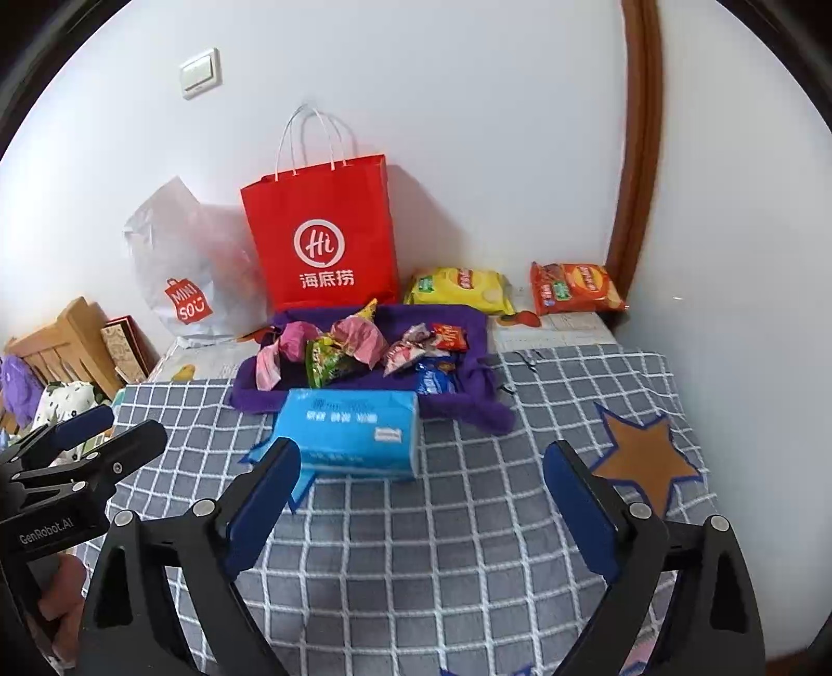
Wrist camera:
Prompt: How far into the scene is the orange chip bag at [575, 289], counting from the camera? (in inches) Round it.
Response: Roughly 21 in from the viewpoint.

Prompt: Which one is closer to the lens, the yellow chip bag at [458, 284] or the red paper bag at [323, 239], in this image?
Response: The red paper bag sits closer.

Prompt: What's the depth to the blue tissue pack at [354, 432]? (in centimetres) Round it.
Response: That's 31 cm.

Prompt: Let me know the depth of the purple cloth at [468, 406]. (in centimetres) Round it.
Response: I'd say 36 cm.

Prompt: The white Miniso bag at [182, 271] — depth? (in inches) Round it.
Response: The camera is 16 in from the white Miniso bag at [182, 271].

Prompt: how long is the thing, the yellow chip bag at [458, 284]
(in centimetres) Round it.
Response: around 17 cm

